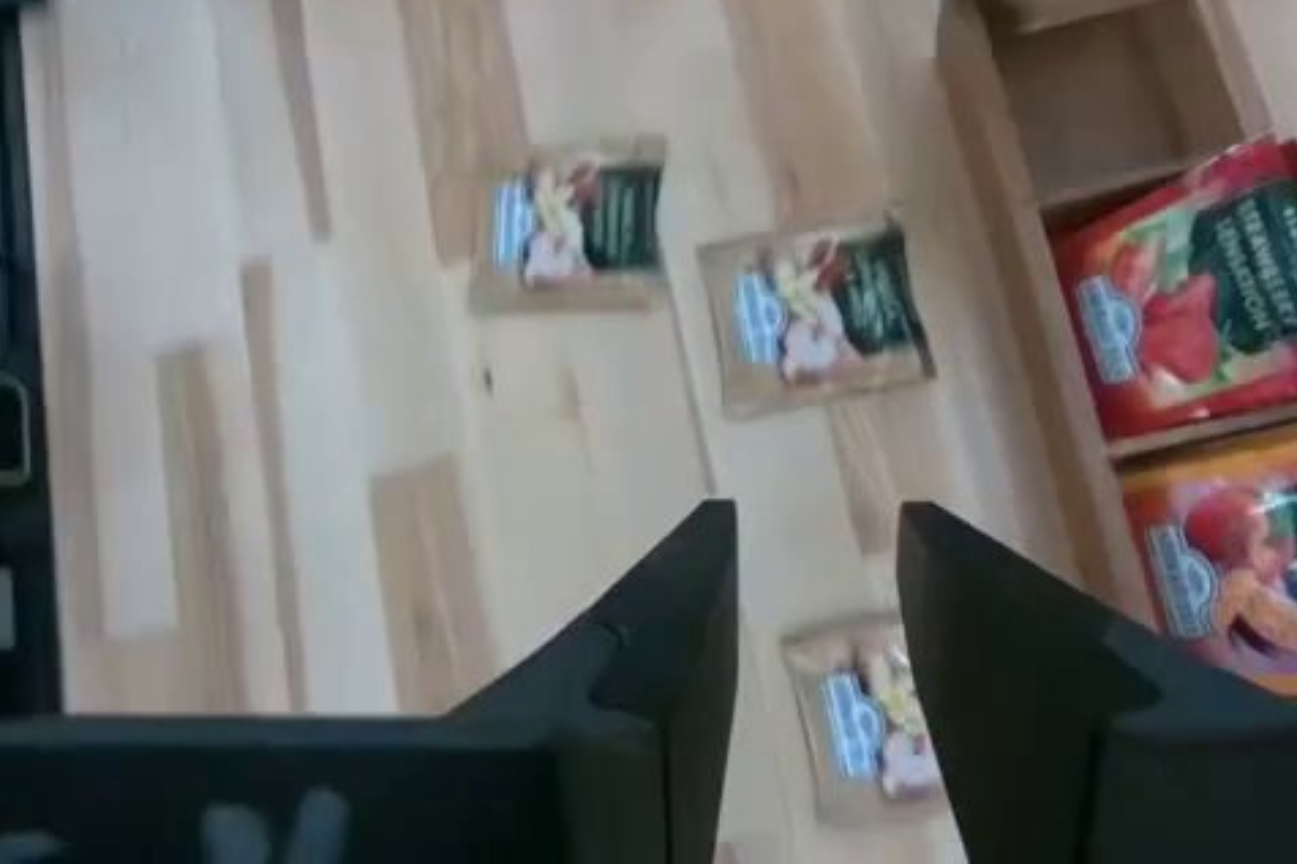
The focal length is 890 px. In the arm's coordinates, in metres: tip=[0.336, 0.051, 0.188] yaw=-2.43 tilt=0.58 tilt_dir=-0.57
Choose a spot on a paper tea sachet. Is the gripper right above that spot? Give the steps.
Paper tea sachet: at (570, 252)
Spot straight below the gripper: (872, 545)
Error right in the picture: about -0.109 m
Error up in the picture: about 0.109 m
Picture right, in the arm's axes = (cos(yaw), sin(yaw)) = (cos(-2.43), sin(-2.43)) = (-0.757, -0.653)
Picture up, in the arm's axes = (-sin(yaw), cos(yaw)) = (0.653, -0.757)
Move = error right * picture right + error up * picture up = -0.109 * (-0.757, -0.653) + 0.109 * (0.653, -0.757) = (0.154, -0.011) m
New position = tip + move = (0.336, 0.051) + (0.154, -0.011) = (0.490, 0.040) m
Length of the move = sqrt(0.154^2 + (-0.011)^2) = 0.154 m
Lined up (within 0.02 m)? 0.154 >= 0.02, so no
